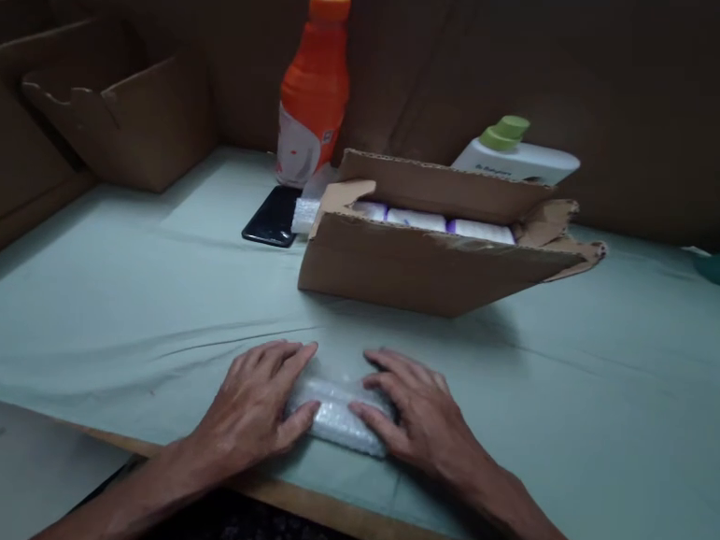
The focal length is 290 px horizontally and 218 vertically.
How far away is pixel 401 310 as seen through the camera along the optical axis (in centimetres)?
41.6

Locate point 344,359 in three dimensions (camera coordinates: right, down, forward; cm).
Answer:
(-2.1, 13.4, 34.8)

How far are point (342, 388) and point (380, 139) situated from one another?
47.5 cm

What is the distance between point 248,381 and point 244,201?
35.1cm

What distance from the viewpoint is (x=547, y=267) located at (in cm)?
27.9

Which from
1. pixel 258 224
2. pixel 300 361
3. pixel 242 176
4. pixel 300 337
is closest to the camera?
pixel 300 361

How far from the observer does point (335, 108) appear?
1.222ft

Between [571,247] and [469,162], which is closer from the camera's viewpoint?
[571,247]

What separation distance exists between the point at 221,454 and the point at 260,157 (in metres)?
0.577

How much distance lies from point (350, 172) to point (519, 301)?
13.63 inches

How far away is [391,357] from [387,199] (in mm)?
231

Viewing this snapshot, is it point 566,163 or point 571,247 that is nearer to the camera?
point 571,247

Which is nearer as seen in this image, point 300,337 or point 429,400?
point 429,400

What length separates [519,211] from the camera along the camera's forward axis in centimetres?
35.3

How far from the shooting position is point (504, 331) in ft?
1.449

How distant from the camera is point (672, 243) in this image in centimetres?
65.2

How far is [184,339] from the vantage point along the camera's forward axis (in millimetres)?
312

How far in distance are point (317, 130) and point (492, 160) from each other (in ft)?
0.798

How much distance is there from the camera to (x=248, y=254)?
397 millimetres

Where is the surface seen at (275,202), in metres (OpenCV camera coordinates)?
(-0.138, -0.146, 0.454)

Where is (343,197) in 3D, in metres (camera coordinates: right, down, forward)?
(-0.018, -0.097, 0.296)

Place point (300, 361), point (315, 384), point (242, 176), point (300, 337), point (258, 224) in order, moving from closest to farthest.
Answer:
1. point (300, 361)
2. point (315, 384)
3. point (300, 337)
4. point (258, 224)
5. point (242, 176)

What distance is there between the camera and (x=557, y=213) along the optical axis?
32.0 cm
